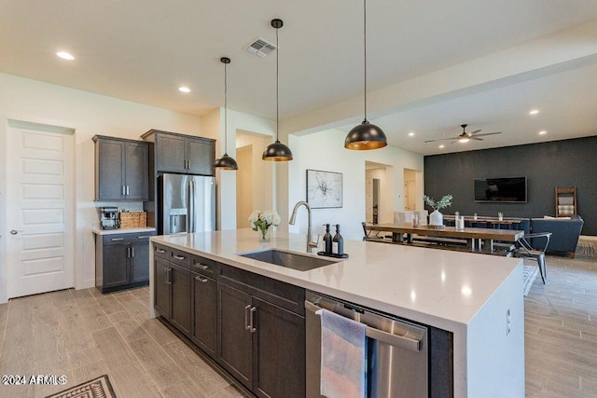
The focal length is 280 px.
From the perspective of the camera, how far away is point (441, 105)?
529cm

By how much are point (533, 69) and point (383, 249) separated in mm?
2543

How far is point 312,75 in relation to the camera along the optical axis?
12.5ft

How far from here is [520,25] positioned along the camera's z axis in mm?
2688

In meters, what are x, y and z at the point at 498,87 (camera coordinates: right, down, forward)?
(2.41, -1.35, 3.40)

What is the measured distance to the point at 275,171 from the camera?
5.96 metres

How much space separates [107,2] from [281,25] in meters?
1.49

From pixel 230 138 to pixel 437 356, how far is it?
4.78 meters

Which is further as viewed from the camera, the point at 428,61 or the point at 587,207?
the point at 587,207

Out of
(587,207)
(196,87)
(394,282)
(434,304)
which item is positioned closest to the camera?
(434,304)

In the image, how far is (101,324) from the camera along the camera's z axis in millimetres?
3012

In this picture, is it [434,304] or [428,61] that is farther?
[428,61]

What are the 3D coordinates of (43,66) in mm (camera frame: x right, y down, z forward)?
(-3183, -1653, 3516)

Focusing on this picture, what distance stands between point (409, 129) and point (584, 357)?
220 inches

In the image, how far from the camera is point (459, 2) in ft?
7.86

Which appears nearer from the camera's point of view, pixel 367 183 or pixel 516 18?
pixel 516 18

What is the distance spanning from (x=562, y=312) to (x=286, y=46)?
4422 millimetres

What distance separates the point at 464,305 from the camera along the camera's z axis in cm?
110

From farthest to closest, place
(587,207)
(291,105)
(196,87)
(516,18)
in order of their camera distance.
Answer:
(587,207) → (291,105) → (196,87) → (516,18)

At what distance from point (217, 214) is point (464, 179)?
9.32 metres

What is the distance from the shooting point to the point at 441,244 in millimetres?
5504

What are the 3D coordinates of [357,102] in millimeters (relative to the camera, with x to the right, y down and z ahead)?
(955, -1549, 4543)

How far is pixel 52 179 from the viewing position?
4.13m
